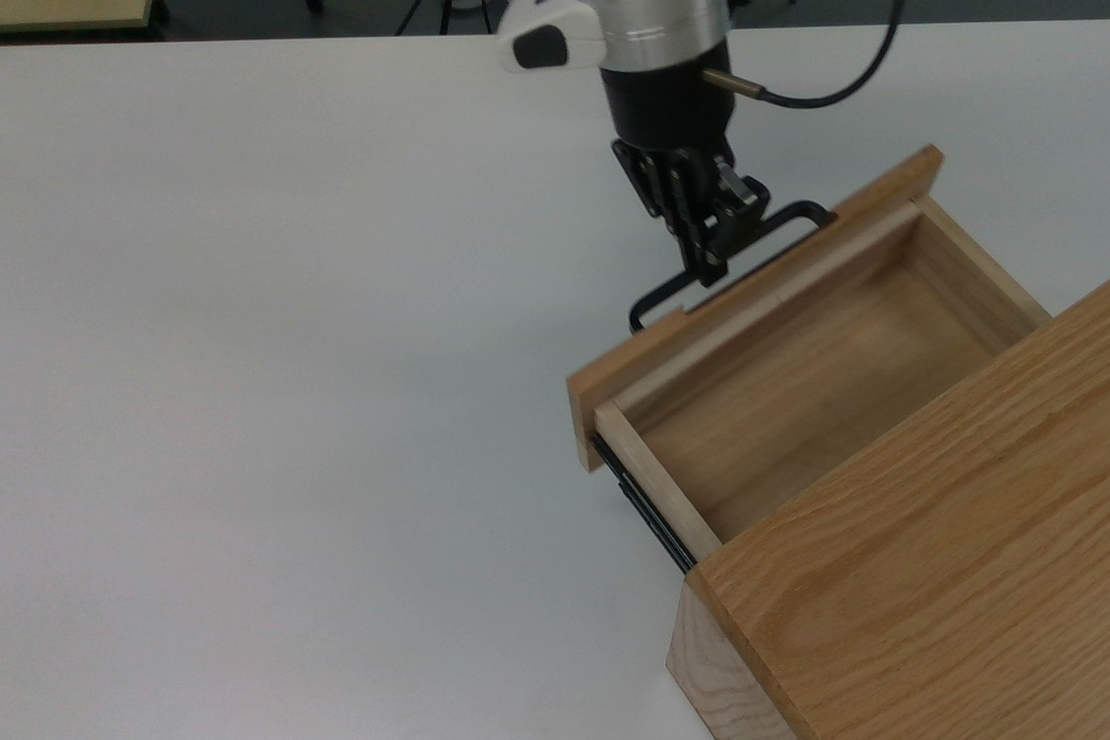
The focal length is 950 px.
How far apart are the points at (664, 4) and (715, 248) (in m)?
0.168
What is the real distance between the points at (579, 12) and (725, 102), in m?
0.100
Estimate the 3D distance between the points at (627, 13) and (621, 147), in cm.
15.0
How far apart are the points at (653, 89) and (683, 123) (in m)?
0.027
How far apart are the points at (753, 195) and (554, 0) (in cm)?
15.7
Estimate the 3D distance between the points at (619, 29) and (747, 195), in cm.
12.5
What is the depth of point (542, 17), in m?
0.501
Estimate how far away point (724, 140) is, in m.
0.556
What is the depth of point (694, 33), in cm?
49.5
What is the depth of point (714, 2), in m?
0.494
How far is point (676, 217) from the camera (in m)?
0.627
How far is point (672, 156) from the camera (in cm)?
58.2
